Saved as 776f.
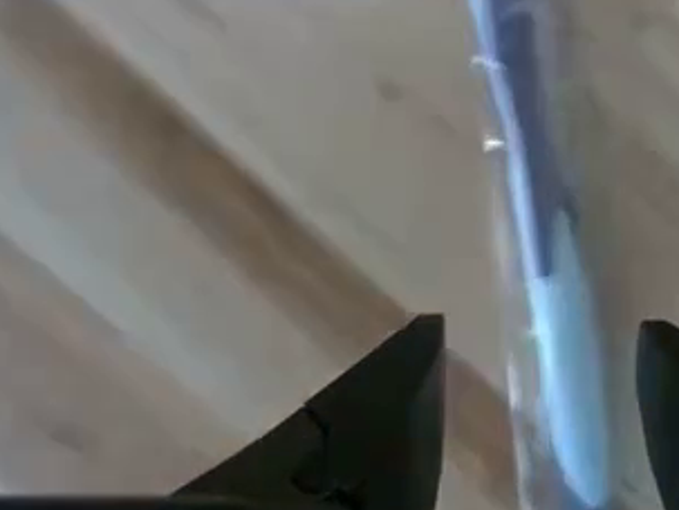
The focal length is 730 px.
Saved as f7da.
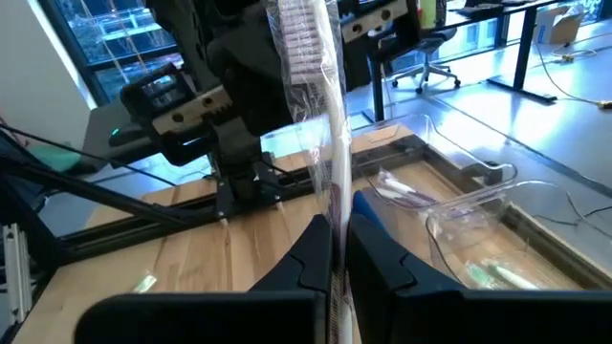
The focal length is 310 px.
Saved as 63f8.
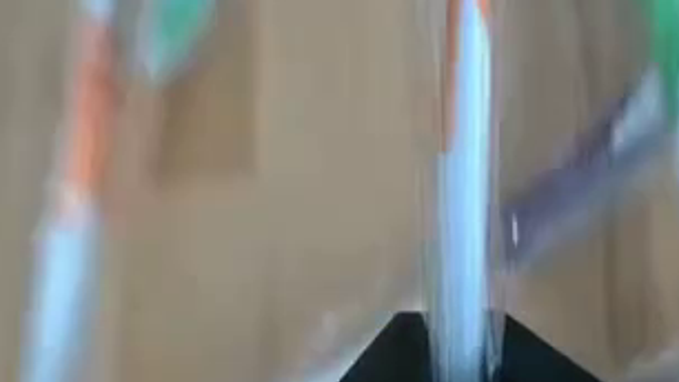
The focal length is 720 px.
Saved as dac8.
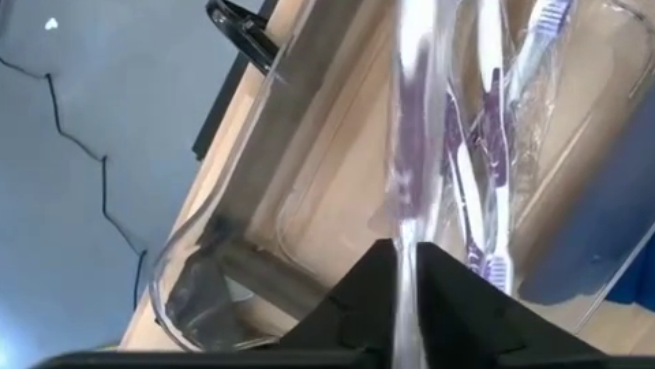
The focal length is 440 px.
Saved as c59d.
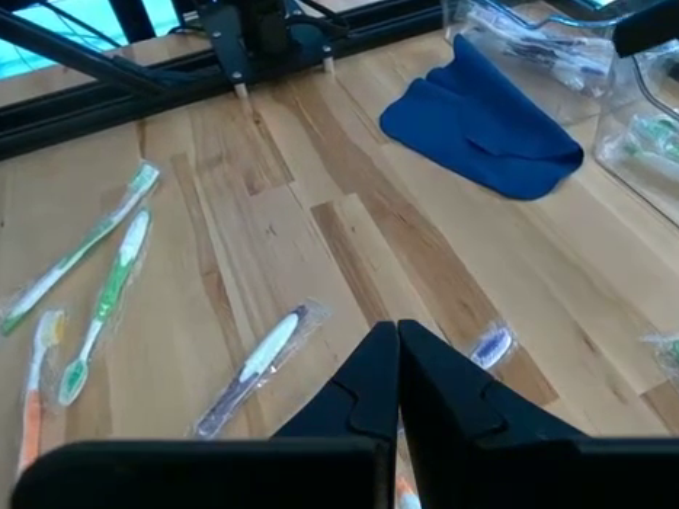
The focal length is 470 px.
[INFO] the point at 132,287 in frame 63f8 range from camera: 18.7 centimetres
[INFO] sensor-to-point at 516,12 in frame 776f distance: 13.7 centimetres
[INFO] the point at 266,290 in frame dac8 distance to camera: 28.1 centimetres
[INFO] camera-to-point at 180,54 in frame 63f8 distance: 19.9 centimetres
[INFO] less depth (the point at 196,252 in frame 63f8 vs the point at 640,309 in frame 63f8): the point at 640,309 in frame 63f8
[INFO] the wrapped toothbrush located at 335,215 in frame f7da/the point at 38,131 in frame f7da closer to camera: the wrapped toothbrush located at 335,215 in frame f7da
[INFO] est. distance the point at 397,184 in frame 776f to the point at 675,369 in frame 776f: 7.6 centimetres
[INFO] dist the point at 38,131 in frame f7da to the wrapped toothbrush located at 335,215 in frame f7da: 378.7 centimetres
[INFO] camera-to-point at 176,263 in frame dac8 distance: 28.7 centimetres
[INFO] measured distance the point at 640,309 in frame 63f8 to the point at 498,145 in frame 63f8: 4.7 centimetres
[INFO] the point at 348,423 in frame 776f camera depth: 7.3 centimetres
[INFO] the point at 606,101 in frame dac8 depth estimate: 22.3 centimetres
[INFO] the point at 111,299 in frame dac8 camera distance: 143.0 centimetres
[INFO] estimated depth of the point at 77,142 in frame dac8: 138.1 centimetres
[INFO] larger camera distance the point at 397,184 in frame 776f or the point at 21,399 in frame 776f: the point at 21,399 in frame 776f
